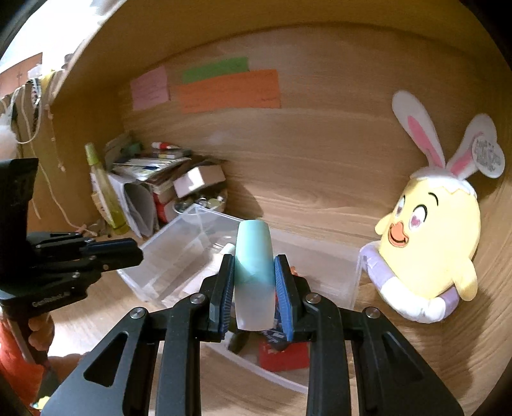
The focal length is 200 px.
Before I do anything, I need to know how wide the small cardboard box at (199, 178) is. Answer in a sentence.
A gripper closing on the small cardboard box at (199, 178) needs an opening of about 3.8 cm.
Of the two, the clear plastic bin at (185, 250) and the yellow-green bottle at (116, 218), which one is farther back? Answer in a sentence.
Between the clear plastic bin at (185, 250) and the yellow-green bottle at (116, 218), the one lying at greater depth is the yellow-green bottle.
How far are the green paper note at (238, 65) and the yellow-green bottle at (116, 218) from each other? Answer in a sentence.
From the green paper note at (238, 65) to the yellow-green bottle at (116, 218) it is 39.5 cm.
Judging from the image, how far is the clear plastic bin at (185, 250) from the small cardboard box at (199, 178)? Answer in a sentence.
The estimated distance from the small cardboard box at (199, 178) to the clear plastic bin at (185, 250) is 12.4 cm.
